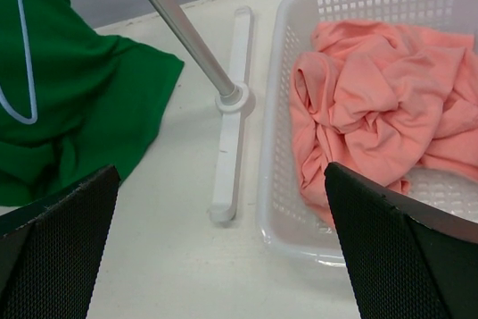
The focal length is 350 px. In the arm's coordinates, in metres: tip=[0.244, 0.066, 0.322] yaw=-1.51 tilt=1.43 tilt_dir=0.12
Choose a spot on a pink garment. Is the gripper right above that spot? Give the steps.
Pink garment: pixel (391, 98)
Going straight down, the gripper lands at: (309, 253)
Error right in the image ≈ 0.102 m
Error up in the image ≈ 0.150 m
Image right, in the arm's axes = (cos(yaw), sin(yaw)) = (cos(-1.51), sin(-1.51)) = (0.061, -0.998)
Image up, in the arm's axes = (-sin(yaw), cos(yaw)) = (0.998, 0.061)
Move = error right × image right + error up × image up = 0.102 × (0.061, -0.998) + 0.150 × (0.998, 0.061) = (0.156, -0.093) m
New position = tip + move = (0.244, 0.066) + (0.156, -0.093) = (0.400, -0.027) m
Distance to move = √(0.156² + (-0.093)²) = 0.182 m
Lined up (within 0.02 m)? 0.182 ≥ 0.02, so no
